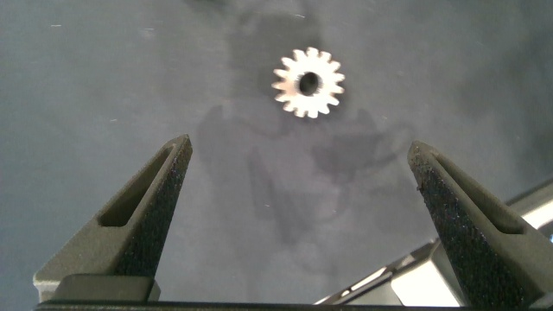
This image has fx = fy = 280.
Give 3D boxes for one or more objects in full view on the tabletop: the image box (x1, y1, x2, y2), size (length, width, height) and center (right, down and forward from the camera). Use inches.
1. metal gear: [272, 48, 345, 118], [1.6, 1.6, 1.0], [0.8, -1.9, 7.1] in

